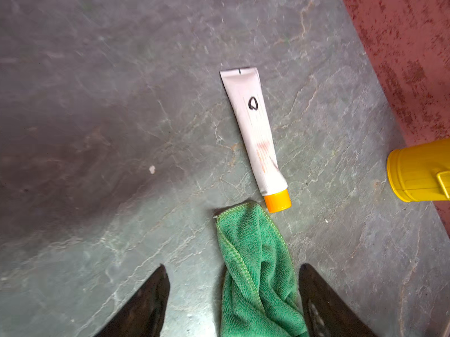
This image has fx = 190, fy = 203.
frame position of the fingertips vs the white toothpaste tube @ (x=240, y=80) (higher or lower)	Lower.
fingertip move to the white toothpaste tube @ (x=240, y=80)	Right by 1 cm, then up by 7 cm, then forward by 19 cm.
